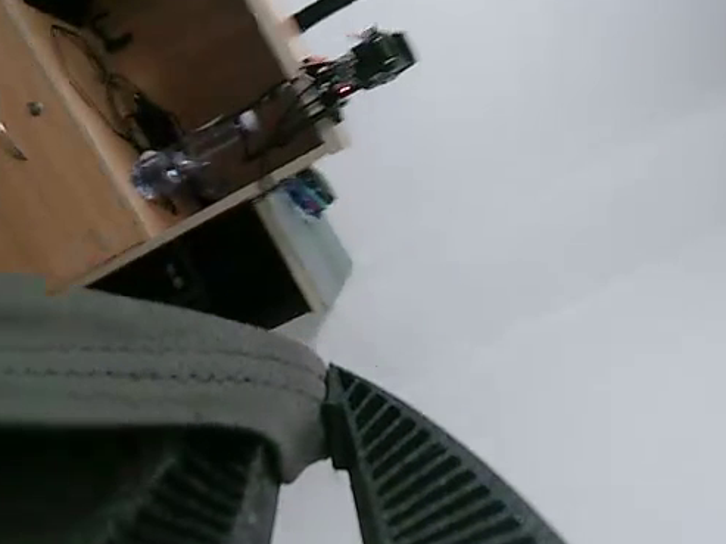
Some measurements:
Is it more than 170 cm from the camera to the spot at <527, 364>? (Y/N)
N
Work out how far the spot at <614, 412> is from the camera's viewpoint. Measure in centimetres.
Approximately 97.6 cm.
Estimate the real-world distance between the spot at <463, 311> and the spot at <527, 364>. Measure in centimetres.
They're about 25.4 cm apart.
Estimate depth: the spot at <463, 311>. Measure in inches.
Approximately 54.5 in.
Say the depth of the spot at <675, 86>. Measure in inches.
Estimated at 57.8 in.
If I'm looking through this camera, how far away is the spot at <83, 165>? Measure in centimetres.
Around 86.8 cm.
